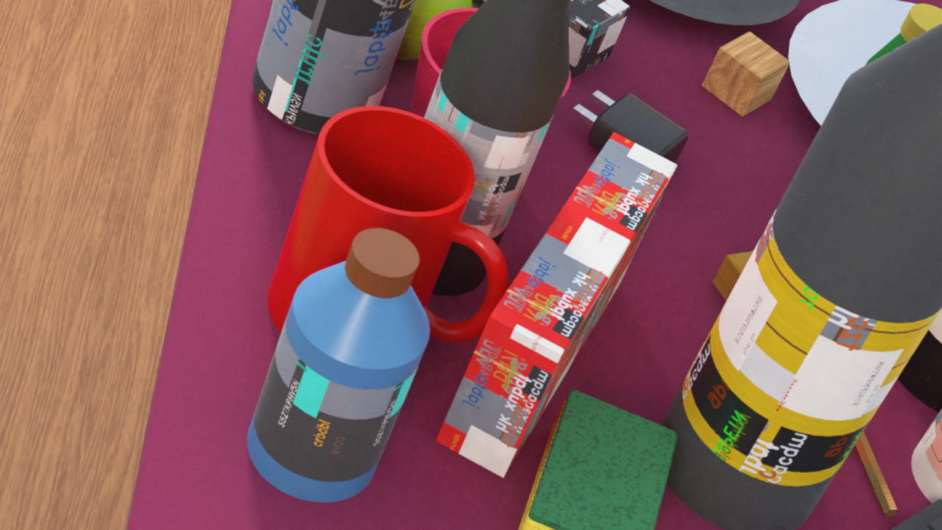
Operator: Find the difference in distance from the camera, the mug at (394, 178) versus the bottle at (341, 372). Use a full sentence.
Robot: Relative to the bottle at (341, 372), the mug at (394, 178) is further back by 0.138 m.
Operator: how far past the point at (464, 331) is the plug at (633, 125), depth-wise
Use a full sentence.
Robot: Depth-wise, the plug at (633, 125) exceeds the point at (464, 331) by 0.184 m.
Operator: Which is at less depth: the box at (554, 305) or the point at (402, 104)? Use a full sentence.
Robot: Out of the box at (554, 305) and the point at (402, 104), closest to the camera is the box at (554, 305).
